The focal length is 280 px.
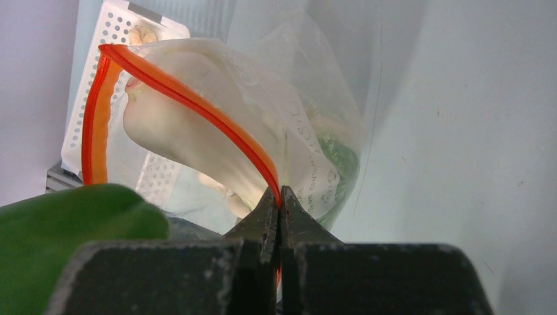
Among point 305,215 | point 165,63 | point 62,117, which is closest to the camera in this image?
point 305,215

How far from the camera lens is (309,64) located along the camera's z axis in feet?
1.233

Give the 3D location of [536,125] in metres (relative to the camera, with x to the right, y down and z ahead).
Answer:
(0.250, -0.033, 0.273)

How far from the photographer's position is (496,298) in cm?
28.9

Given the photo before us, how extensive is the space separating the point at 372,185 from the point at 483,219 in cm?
11.7

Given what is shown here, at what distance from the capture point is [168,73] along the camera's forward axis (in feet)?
0.419

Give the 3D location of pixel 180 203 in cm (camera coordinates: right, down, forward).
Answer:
(-16.7, 7.4, 46.8)

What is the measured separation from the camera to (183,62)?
0.445 ft

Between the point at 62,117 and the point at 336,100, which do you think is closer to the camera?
the point at 336,100

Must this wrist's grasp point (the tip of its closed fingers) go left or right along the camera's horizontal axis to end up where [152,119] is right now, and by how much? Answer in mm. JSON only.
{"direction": "left", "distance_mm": 60}

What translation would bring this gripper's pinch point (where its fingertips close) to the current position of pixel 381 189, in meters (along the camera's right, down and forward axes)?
(0.122, 0.020, 0.190)

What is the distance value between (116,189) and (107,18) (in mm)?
462

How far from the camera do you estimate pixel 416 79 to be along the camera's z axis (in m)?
0.321

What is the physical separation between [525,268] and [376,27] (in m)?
0.304

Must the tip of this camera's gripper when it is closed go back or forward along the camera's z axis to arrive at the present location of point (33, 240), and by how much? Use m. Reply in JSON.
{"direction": "back", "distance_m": 0.049}

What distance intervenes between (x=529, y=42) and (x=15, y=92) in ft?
2.820

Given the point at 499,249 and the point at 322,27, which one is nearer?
the point at 499,249

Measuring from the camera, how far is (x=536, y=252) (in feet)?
0.899

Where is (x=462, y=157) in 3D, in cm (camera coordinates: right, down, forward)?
(19.5, -0.2, 30.1)

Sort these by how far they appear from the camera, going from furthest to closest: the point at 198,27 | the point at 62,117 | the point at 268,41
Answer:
the point at 62,117
the point at 198,27
the point at 268,41

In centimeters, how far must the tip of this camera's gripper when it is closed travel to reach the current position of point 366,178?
22.4

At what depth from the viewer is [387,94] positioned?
335 mm

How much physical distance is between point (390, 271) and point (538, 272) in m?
0.353

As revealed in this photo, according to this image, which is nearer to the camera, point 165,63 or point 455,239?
point 165,63

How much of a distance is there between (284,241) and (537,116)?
32.2 cm

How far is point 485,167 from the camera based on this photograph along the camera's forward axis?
292 mm

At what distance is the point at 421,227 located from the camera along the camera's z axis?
32.0 centimetres
